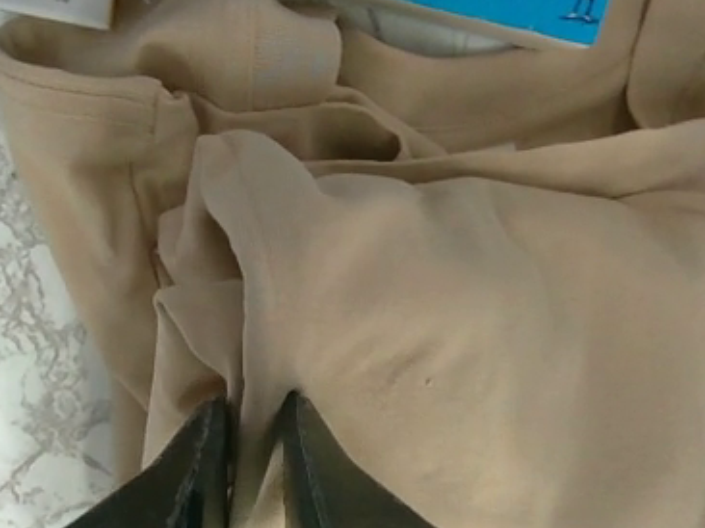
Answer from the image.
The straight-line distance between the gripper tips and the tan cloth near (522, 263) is 8.5 centimetres.
